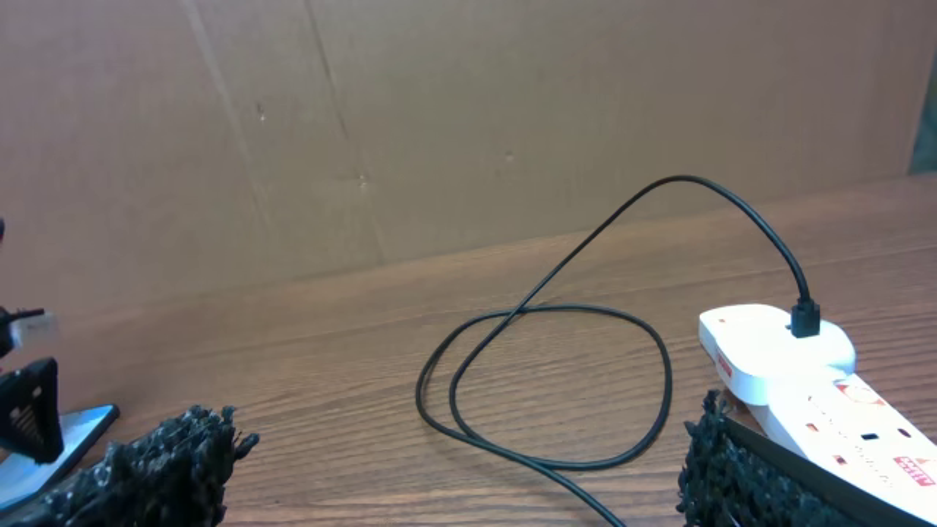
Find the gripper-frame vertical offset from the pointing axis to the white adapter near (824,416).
4.8 inches down
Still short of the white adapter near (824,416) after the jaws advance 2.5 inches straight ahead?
Yes
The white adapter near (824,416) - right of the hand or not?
Yes
